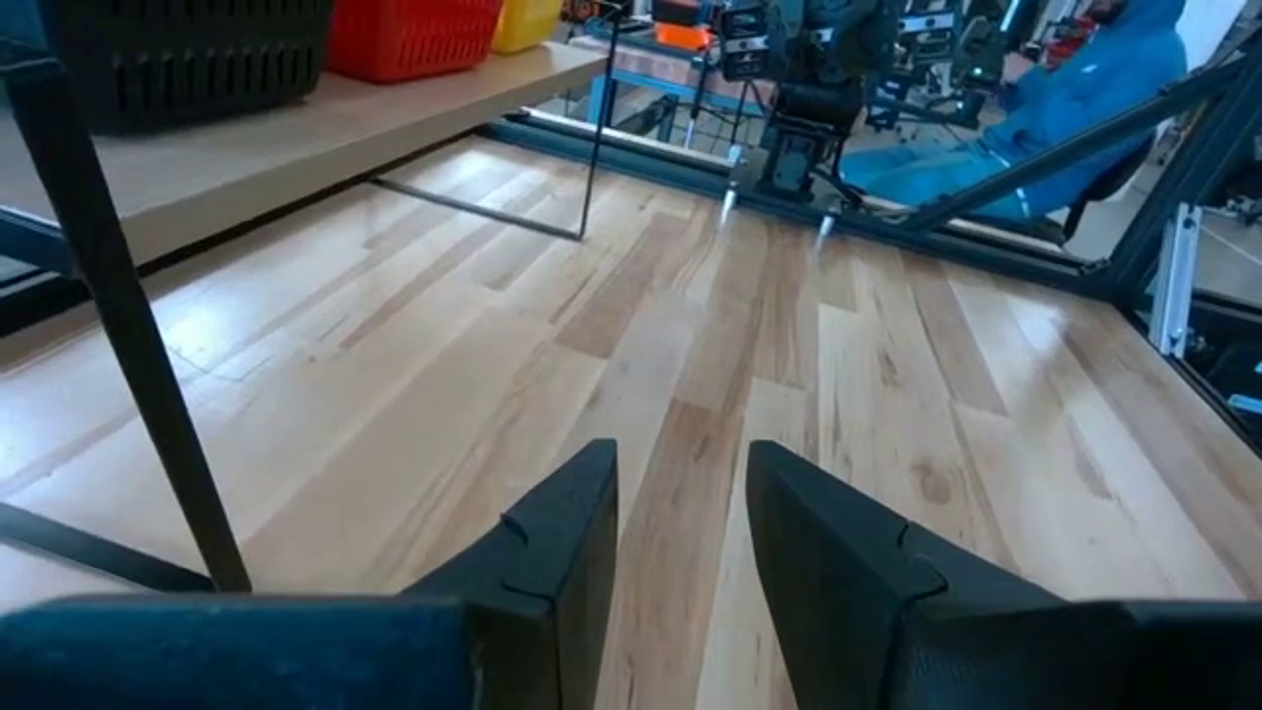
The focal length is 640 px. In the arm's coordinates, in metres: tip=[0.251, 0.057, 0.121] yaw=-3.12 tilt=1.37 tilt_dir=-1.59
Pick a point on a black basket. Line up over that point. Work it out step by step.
Black basket: pixel (172, 62)
Spot straight below the gripper: below the picture
Offset right in the picture ≈ -0.143 m
Offset up in the picture ≈ 0.105 m
Picture right, in the arm's axes = (cos(yaw), sin(yaw)) = (cos(-3.12), sin(-3.12)) = (-1.000, -0.022)
Picture up, in the arm's axes = (-sin(yaw), cos(yaw)) = (0.022, -1.000)
Move = offset right * picture right + offset up * picture up = -0.143 * (-1.000, -0.022) + 0.105 * (0.022, -1.000) = (0.145, -0.102) m
New position = tip + move = (0.251, 0.057) + (0.145, -0.102) = (0.396, -0.045) m
Length of the move = sqrt(0.145^2 + (-0.102)^2) = 0.177 m
Already lined up (within 0.02 m)? 0.177 >= 0.02, so no
